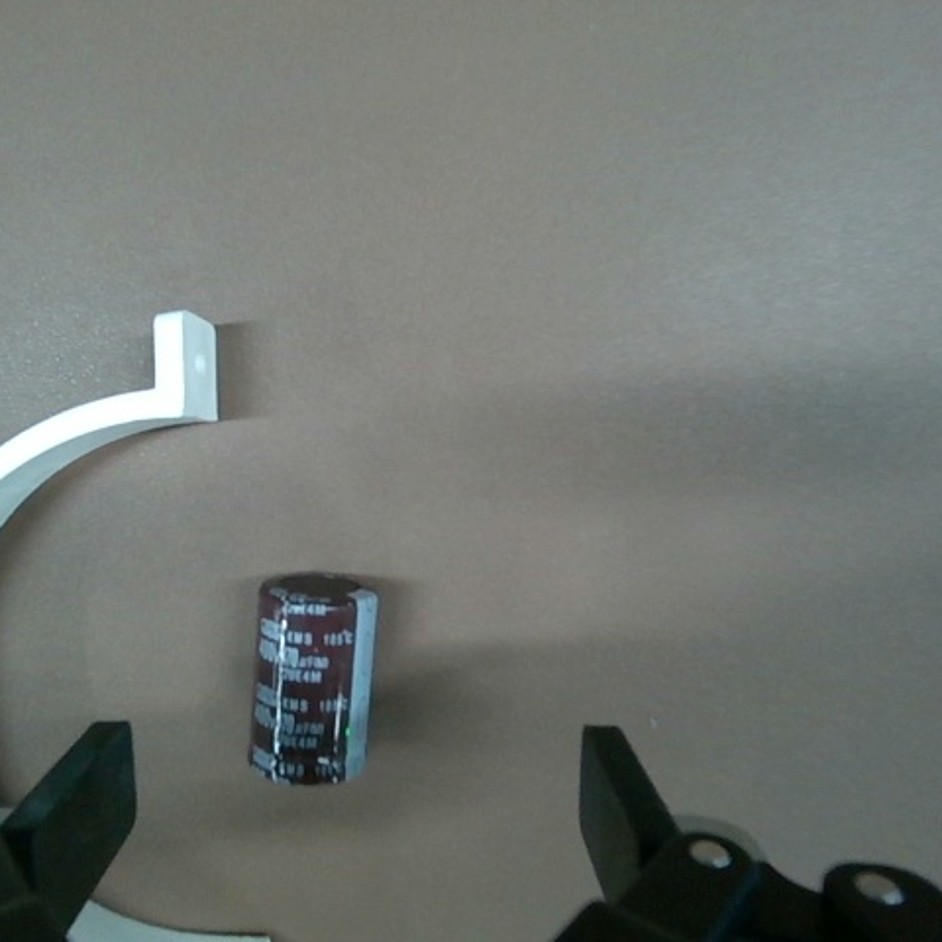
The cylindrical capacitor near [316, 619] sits 1.4 in from the gripper's fingertips.
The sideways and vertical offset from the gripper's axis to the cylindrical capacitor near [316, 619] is 0.4 in left and 1.1 in up.
